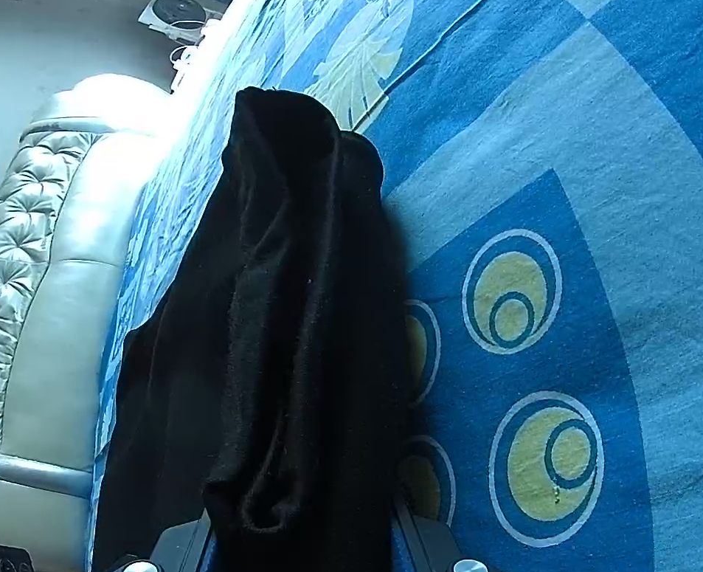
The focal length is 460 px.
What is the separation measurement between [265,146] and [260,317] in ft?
0.22

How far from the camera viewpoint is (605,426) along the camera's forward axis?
0.281 feet

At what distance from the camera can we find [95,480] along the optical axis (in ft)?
2.66

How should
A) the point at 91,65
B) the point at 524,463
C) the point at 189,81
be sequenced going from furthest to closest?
the point at 91,65 > the point at 189,81 > the point at 524,463

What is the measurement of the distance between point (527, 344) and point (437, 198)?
2.69 inches

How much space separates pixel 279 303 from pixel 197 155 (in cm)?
63.8

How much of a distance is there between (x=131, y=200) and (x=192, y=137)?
2.209 feet

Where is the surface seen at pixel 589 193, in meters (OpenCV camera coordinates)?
(0.062, -0.027, 0.107)

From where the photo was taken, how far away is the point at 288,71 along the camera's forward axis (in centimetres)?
37.6

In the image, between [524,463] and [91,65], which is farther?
[91,65]

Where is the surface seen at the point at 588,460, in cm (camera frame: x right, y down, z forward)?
(5.4, 3.6, 8.6)

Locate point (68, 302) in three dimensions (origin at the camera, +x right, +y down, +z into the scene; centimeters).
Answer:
(-76.7, 1.4, 106.9)

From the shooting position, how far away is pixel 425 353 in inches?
5.57

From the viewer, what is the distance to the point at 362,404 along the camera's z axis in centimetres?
11.3

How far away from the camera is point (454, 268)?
141 mm

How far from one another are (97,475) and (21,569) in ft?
2.20

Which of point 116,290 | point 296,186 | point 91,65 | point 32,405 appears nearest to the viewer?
point 296,186

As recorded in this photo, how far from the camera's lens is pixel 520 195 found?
12.6 centimetres

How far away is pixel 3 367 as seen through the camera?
35.81 inches

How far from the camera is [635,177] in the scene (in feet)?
0.31

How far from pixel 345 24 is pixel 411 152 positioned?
0.18 meters

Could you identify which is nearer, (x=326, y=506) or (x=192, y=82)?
(x=326, y=506)

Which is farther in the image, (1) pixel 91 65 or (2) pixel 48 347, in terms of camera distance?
(1) pixel 91 65
